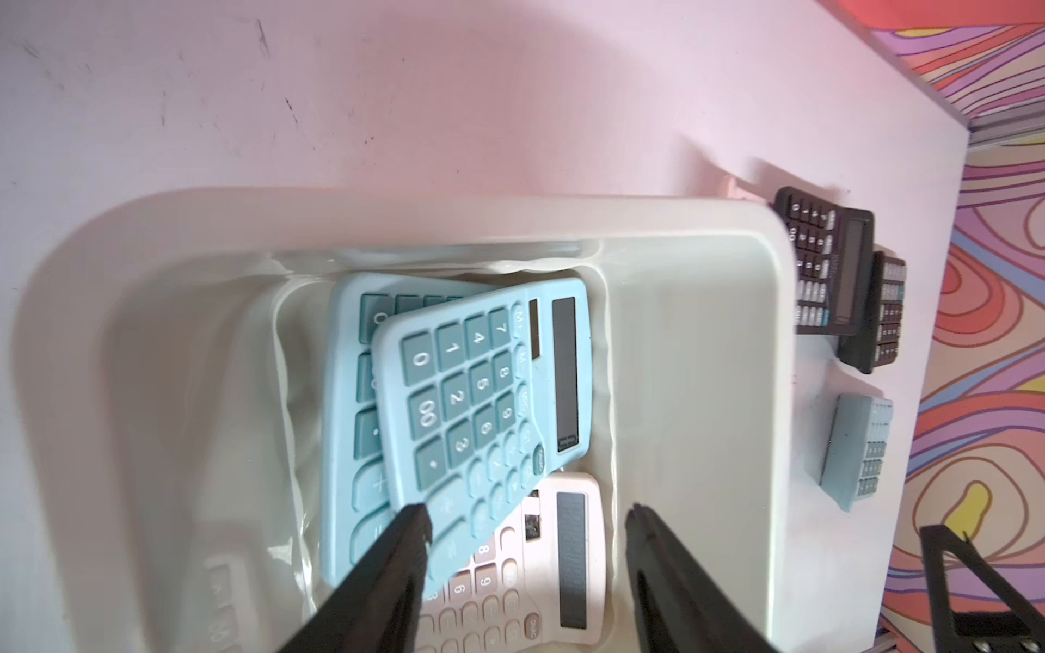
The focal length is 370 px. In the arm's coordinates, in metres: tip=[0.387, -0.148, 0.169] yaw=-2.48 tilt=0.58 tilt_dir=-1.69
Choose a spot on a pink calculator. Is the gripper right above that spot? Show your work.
Pink calculator: pixel (565, 565)
Where the gripper would land: (452, 426)
Offset right in the image ≈ 0.087 m
Offset up in the image ≈ -0.118 m
Image right, in the arm's axes = (cos(yaw), sin(yaw)) = (cos(-2.48), sin(-2.48)) = (-0.789, -0.614)
Image up, in the arm's axes = (-sin(yaw), cos(yaw)) = (0.614, -0.789)
Move = offset right × image right + offset up × image up = 0.087 × (-0.789, -0.614) + (-0.118) × (0.614, -0.789) = (-0.141, 0.040) m
Goal = tip + move = (0.387, -0.148) + (-0.141, 0.040) = (0.246, -0.108) m
Length of the move = √((-0.141)² + 0.040²) = 0.147 m
Lined up (within 0.02 m)? 0.147 ≥ 0.02, so no
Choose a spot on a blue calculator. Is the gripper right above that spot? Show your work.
Blue calculator: pixel (480, 384)
Where the gripper would land: (452, 426)
Offset right in the image ≈ 0.016 m
Offset up in the image ≈ 0.014 m
Image right, in the arm's axes = (cos(yaw), sin(yaw)) = (cos(-2.48), sin(-2.48)) = (-0.789, -0.614)
Image up, in the arm's axes = (-sin(yaw), cos(yaw)) = (0.614, -0.789)
Move = offset right × image right + offset up × image up = 0.016 × (-0.789, -0.614) + 0.014 × (0.614, -0.789) = (-0.004, -0.021) m
Goal = tip + move = (0.387, -0.148) + (-0.004, -0.021) = (0.383, -0.169) m
Length of the move = √((-0.004)² + (-0.021)²) = 0.021 m
Lined up (within 0.02 m)? 0.021 ≥ 0.02, so no
